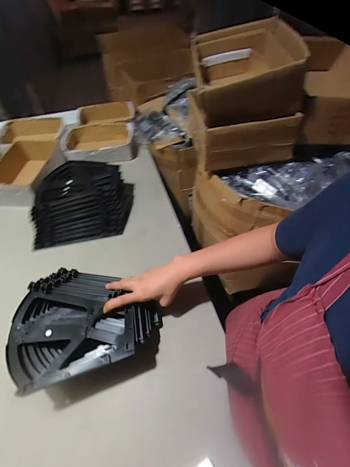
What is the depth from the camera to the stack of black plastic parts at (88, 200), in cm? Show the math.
Edges: (32, 206), (132, 206)
Physical span across the line of sight ≈ 30.8 cm
Apparent span = 132 - 32 = 100 px
Focal length ≈ 240 px
Depth = focal length * physical span / apparent span = 240 * 30.8 / 100 = 73.9 cm
